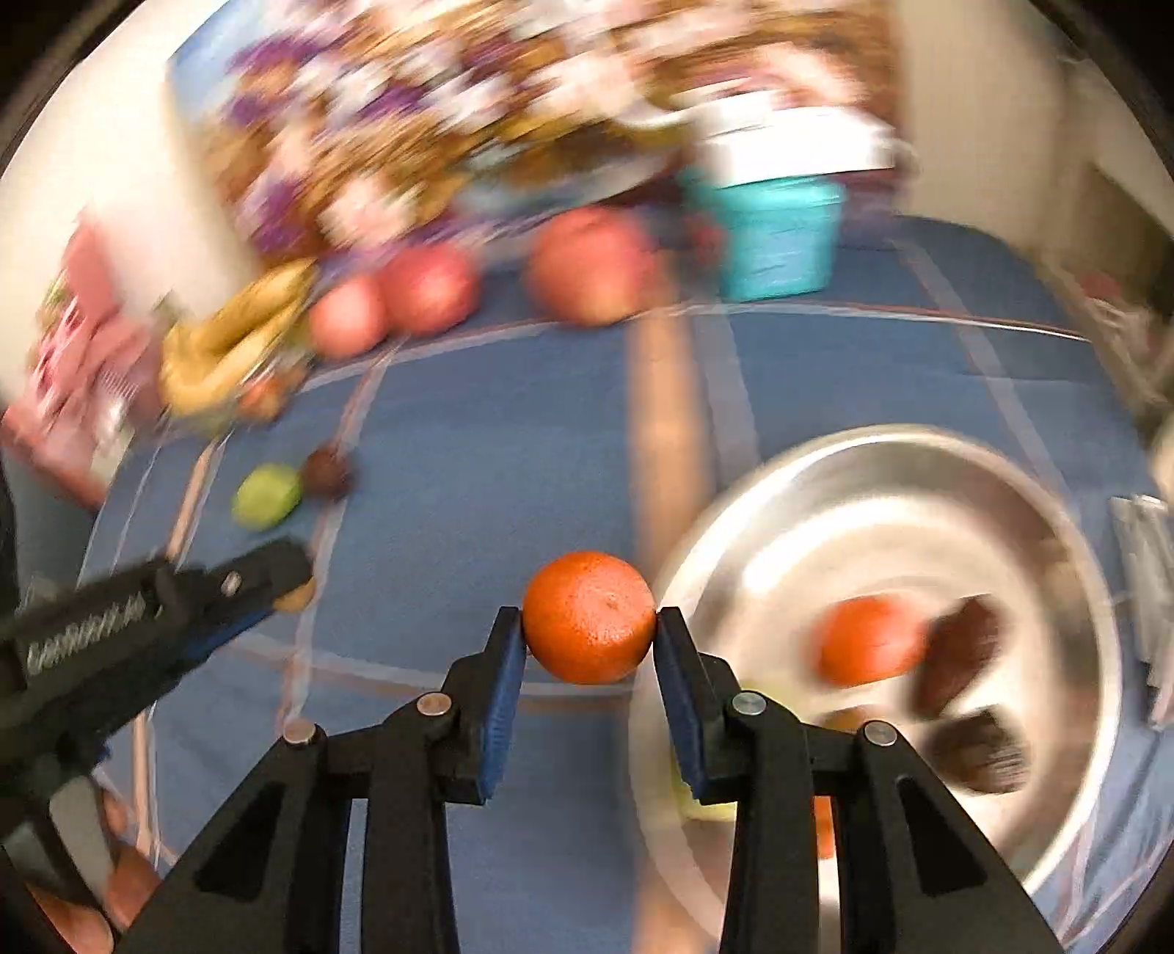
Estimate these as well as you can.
Relative to the green fruit seen at [266, 498], is steering to the left a move toward or away from it?
Answer: toward
If the green fruit seen at [266, 498] is dragged toward the orange seen at [588, 610], which side of the green fruit seen at [266, 498] trails, right or left?
Answer: left
Which direction, right or left, would you tug the teal box seen at [780, 227] to get it nearer the middle of the image?
Answer: left
To get the teal box seen at [780, 227] out of the picture by the longest sideways route, do I slide it left or right?
Answer: left
In a depth map coloured red for near and blue for far, would the orange seen at [588, 610] be bluer than the green fruit seen at [266, 498]?
Answer: no
